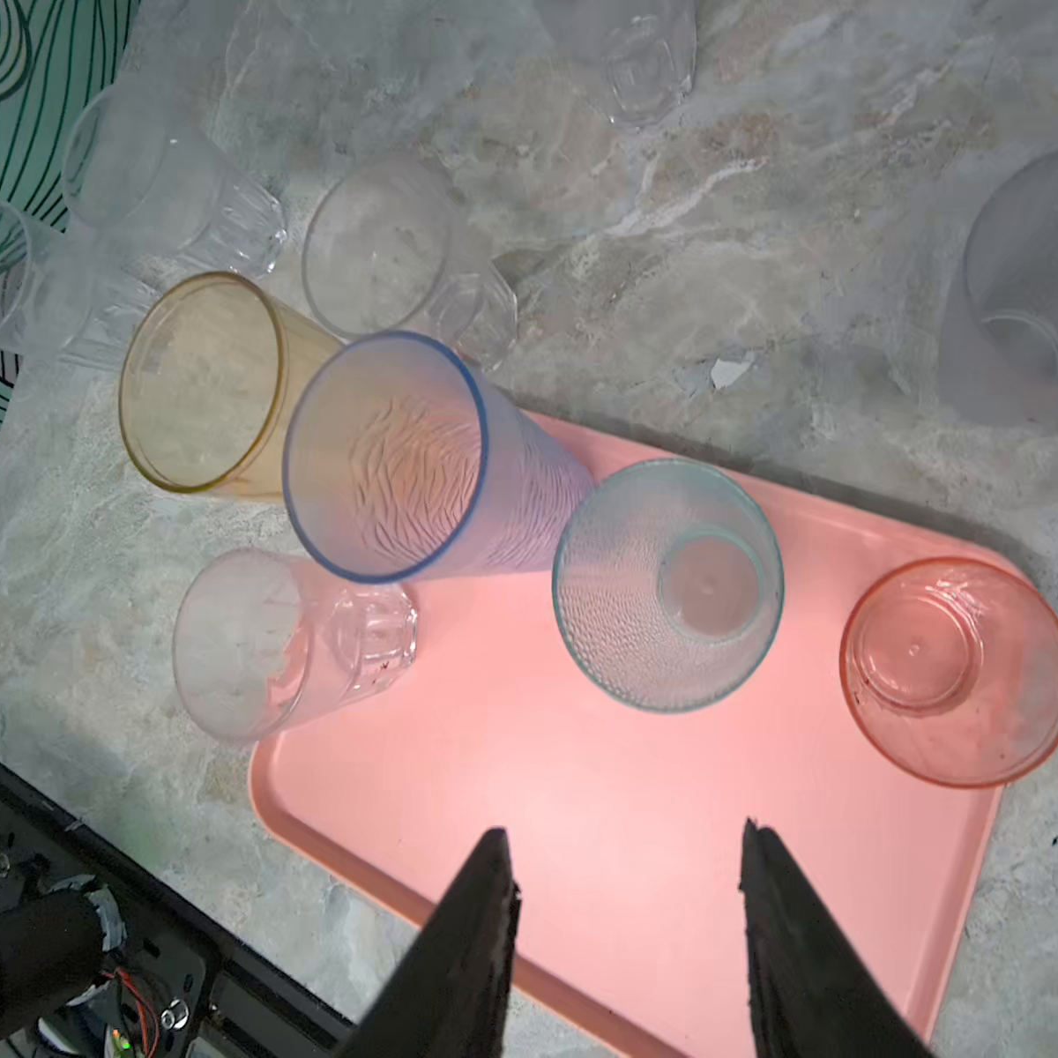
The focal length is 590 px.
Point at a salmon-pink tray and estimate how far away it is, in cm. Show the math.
Position in the image: (621, 795)
Opposite edges: (399, 680), (983, 851)
Span in pixels = sqrt((983 - 399)^2 + (851 - 680)^2) = 609 px
Real span: about 30.5 cm
Depth = focal length * real span / span in pixels = 590 * 30.5 / 609 = 29.5 cm
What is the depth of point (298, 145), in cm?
41.6
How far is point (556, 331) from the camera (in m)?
0.350
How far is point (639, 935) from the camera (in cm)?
30.0
